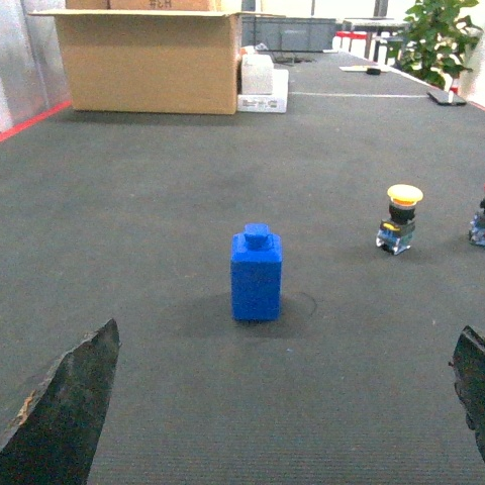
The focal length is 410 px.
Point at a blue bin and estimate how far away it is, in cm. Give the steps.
Position in the image: (256, 253)
Endpoints: (256, 223), (256, 319)
Span in the image = 319 - 223 = 96 px
Physical span ~ 9.4 cm
Depth = focal length * physical span / span in the image = 410 * 9.4 / 96 = 40.1 cm
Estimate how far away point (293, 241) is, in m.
0.531
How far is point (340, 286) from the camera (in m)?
0.448
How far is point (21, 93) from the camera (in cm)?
104.1
